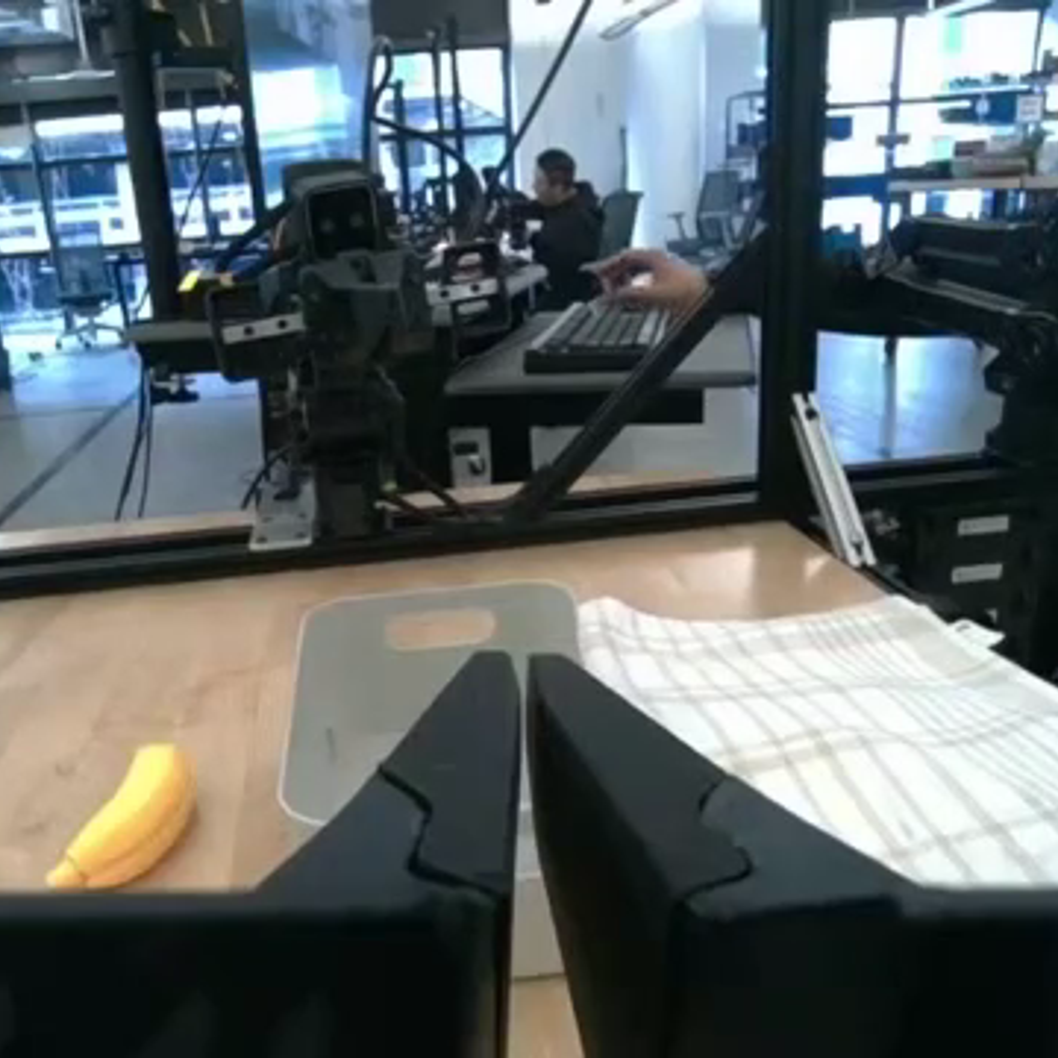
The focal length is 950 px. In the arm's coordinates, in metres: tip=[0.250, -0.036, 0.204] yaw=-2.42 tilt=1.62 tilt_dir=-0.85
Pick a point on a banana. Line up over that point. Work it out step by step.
Banana: pixel (127, 836)
Spot straight below the gripper: below the picture
Error right in the picture ≈ -0.160 m
Error up in the picture ≈ 0.254 m
Picture right, in the arm's axes = (cos(yaw), sin(yaw)) = (cos(-2.42), sin(-2.42)) = (-0.751, -0.661)
Picture up, in the arm's axes = (-sin(yaw), cos(yaw)) = (0.661, -0.751)
Move = error right × picture right + error up × picture up = -0.160 × (-0.751, -0.661) + 0.254 × (0.661, -0.751) = (0.288, -0.085) m
Goal = tip + move = (0.250, -0.036) + (0.288, -0.085) = (0.538, -0.121) m
Length of the move = √(0.288² + (-0.085)²) = 0.300 m
Lined up before moving (within 0.02 m)? 0.300 ≥ 0.02, so no
